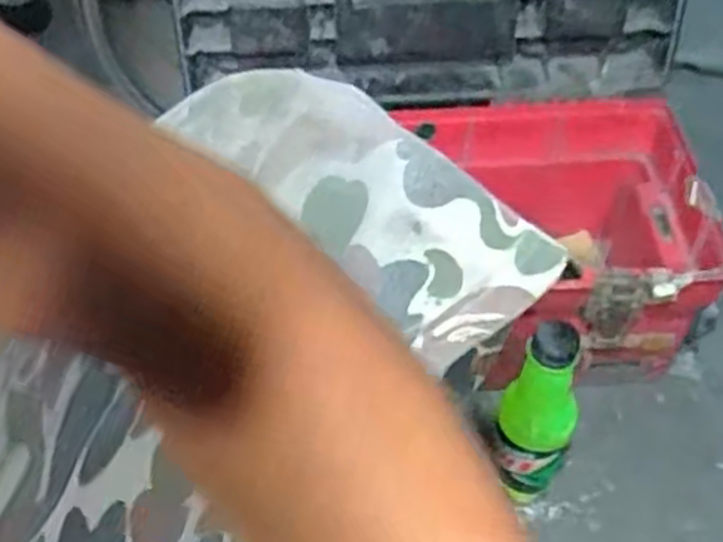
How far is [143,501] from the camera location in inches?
11.14

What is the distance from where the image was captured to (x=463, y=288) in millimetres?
347

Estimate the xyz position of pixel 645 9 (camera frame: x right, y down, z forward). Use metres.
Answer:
(0.239, -0.221, 0.758)

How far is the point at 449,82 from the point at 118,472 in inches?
24.26

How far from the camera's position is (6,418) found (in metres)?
0.27

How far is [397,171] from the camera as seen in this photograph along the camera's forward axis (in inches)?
13.03

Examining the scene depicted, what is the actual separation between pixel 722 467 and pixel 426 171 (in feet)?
1.76

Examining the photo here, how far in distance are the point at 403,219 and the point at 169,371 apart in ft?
0.46

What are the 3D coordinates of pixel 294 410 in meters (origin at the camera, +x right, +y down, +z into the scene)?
(-0.016, 0.033, 0.210)

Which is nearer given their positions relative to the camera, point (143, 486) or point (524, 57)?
point (143, 486)

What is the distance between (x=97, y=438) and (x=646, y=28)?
2.123 feet

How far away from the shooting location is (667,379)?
2.650 ft

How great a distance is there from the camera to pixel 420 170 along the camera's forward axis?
339 mm

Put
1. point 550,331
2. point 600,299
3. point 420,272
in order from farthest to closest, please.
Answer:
point 600,299
point 550,331
point 420,272

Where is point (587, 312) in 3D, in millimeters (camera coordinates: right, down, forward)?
(173, 31, 697)

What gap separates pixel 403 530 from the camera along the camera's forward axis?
0.689ft

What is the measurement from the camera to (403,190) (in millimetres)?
331

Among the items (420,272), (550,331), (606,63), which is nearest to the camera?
(420,272)

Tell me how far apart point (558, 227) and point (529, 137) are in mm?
124

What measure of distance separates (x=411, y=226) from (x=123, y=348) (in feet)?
0.49

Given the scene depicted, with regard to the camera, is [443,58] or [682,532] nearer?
[682,532]

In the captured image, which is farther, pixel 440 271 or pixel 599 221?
pixel 599 221

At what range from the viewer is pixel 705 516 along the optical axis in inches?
28.65
